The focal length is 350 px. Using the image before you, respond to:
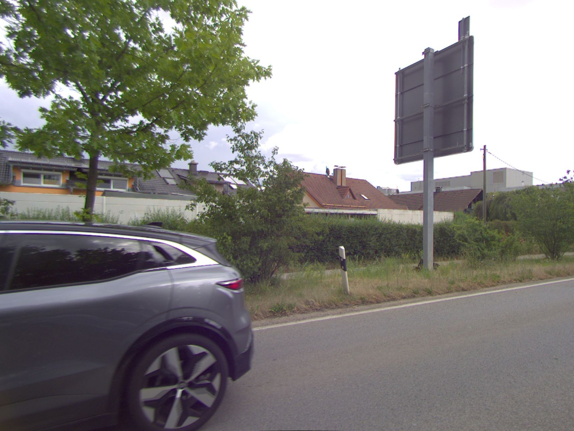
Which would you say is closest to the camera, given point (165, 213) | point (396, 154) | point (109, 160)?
point (109, 160)

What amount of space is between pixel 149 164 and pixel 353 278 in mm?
5749

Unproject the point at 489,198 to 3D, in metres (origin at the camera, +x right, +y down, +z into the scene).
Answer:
(18.16, -1.49, 30.81)

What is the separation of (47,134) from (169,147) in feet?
7.59

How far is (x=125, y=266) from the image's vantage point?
287 centimetres

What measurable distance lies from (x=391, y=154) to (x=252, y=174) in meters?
8.38

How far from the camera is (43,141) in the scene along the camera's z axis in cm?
519

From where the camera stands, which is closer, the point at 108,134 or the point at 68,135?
the point at 68,135

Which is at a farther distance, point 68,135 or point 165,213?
point 165,213

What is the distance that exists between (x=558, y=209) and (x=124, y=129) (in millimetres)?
16163

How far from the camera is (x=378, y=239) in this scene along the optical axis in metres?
16.6

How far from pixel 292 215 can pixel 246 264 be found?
21.5 feet

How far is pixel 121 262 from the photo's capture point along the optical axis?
2.83m

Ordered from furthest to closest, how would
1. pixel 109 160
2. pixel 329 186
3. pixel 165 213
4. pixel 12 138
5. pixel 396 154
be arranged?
pixel 329 186, pixel 396 154, pixel 165 213, pixel 109 160, pixel 12 138

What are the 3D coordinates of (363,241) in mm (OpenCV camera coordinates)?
(3542, 1155, 16109)

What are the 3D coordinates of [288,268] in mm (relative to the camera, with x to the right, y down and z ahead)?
(15, 455, 3176)

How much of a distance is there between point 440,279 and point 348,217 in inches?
298

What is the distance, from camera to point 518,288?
8176 millimetres

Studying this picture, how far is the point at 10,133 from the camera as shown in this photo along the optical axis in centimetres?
554

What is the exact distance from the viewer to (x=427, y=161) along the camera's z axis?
11.9 m

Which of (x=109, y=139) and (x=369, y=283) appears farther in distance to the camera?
(x=369, y=283)

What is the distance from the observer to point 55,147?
5.35 meters

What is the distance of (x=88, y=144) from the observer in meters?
5.58
